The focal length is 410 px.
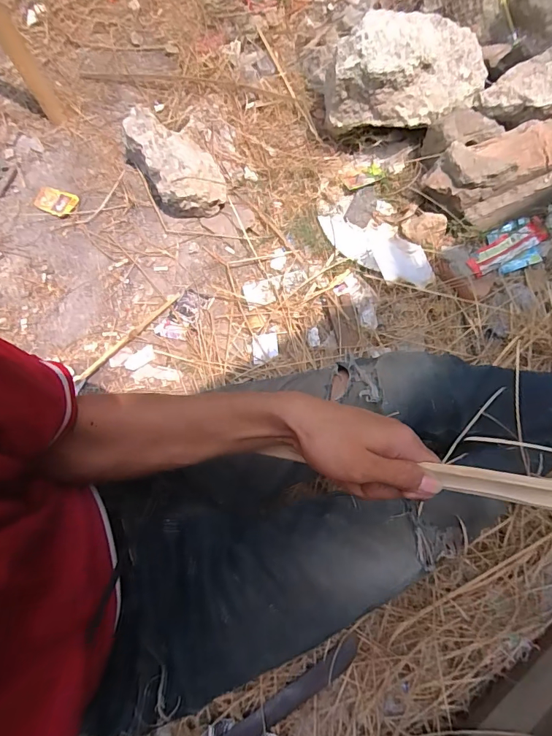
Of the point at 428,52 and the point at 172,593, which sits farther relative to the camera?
the point at 428,52

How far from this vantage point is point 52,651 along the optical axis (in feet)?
0.938

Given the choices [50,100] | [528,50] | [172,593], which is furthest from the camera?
[50,100]

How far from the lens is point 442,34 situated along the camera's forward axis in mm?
941

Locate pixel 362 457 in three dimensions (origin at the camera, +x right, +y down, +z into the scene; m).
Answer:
(0.067, 0.069, 0.320)

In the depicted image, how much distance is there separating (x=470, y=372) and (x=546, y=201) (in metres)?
0.552

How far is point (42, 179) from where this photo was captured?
3.457ft

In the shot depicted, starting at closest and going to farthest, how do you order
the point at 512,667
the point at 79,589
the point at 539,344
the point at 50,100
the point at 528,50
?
the point at 79,589, the point at 512,667, the point at 539,344, the point at 528,50, the point at 50,100

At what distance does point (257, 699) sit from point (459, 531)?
44.6 centimetres

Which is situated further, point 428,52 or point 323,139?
point 323,139

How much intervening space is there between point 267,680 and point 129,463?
542 mm

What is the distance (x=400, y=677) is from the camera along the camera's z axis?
0.675 m

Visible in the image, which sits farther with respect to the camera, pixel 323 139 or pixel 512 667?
pixel 323 139

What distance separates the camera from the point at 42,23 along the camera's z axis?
1126 mm

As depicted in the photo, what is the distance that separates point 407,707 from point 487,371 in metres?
0.551

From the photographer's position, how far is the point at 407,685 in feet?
2.201

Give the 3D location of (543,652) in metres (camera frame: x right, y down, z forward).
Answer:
(0.424, 0.451, 0.657)

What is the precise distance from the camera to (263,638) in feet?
1.531

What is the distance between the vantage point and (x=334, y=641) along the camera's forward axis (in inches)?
27.67

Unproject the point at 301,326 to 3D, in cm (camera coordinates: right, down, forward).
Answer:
(5.7, -9.5, 93.4)

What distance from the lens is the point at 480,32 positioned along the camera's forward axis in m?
1.060

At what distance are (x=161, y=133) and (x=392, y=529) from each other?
98.8cm

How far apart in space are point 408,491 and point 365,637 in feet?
1.699
